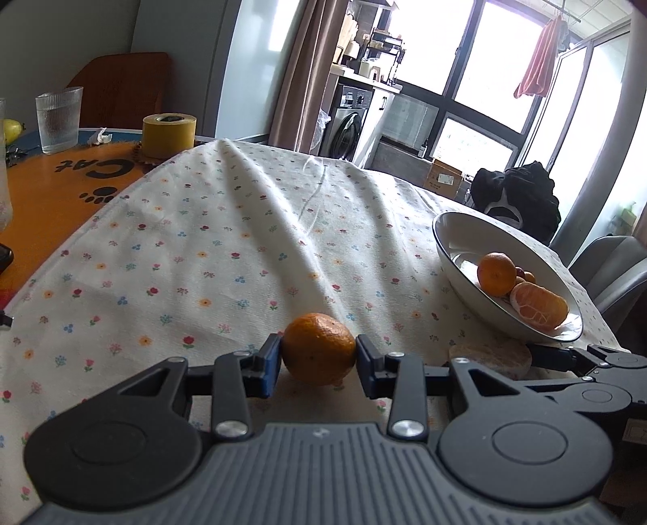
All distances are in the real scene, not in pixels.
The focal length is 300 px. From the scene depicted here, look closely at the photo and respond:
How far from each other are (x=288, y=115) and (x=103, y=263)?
3.554 ft

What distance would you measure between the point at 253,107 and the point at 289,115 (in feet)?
0.640

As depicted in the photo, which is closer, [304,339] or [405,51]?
[304,339]

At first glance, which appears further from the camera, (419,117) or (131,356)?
(419,117)

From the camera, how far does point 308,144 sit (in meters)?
1.252

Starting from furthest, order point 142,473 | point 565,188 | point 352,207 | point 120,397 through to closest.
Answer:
point 565,188 > point 352,207 > point 120,397 > point 142,473

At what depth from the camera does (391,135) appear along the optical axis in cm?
268.1

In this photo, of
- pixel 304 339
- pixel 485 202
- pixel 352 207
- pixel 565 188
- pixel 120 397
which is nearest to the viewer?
pixel 120 397

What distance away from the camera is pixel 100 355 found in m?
0.129

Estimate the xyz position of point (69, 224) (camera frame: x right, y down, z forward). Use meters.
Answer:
(-0.228, -0.041, 0.202)

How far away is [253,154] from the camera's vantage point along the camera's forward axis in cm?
41.9

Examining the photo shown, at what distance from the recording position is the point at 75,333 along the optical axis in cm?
13.1

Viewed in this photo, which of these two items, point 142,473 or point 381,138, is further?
point 381,138

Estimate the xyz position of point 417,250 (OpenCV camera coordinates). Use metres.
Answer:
(0.106, -0.020, 0.312)

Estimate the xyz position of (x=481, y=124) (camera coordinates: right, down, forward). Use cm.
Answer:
(146.7, -131.5, 221.1)

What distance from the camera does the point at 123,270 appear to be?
0.180 m

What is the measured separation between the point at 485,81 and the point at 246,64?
232.9cm

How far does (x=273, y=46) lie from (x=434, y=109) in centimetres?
208.9

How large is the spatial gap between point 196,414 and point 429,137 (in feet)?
9.618

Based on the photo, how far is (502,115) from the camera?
2075 mm

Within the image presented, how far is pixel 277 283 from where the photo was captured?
212mm

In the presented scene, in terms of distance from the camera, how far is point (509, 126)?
208.9cm

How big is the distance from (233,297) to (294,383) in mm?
71
